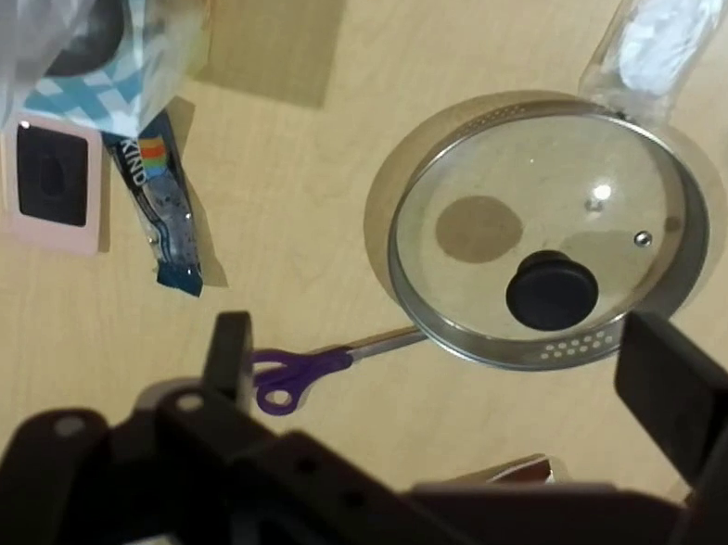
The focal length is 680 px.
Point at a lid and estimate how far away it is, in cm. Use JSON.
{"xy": [598, 201], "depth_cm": 46.5}
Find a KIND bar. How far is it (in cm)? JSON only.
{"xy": [145, 155], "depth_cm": 46.9}
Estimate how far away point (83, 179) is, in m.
0.501
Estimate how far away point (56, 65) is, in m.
0.319
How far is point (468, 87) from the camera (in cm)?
43.5
